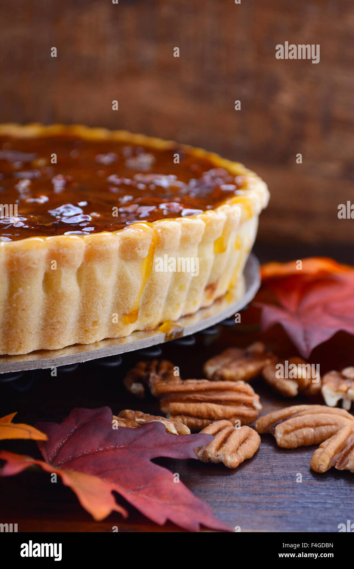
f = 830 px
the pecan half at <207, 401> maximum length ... 1.3 in
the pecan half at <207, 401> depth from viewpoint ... 9.8 in
